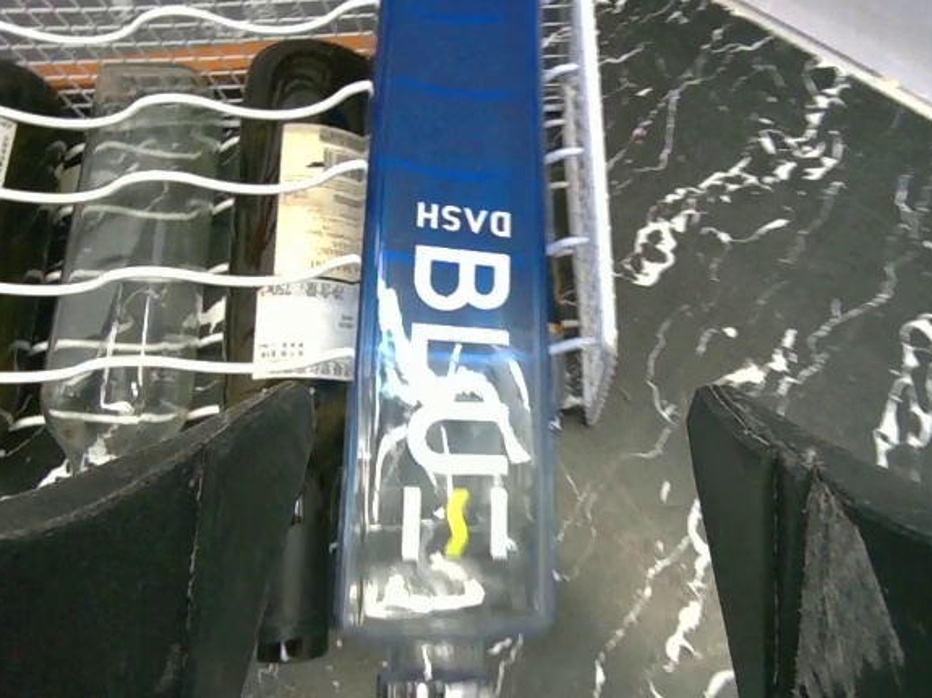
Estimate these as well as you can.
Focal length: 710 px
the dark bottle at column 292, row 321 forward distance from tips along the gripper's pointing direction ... 0.10 metres.
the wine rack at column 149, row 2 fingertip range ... 0.36 metres.
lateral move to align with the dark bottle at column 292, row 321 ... 0.09 metres left.
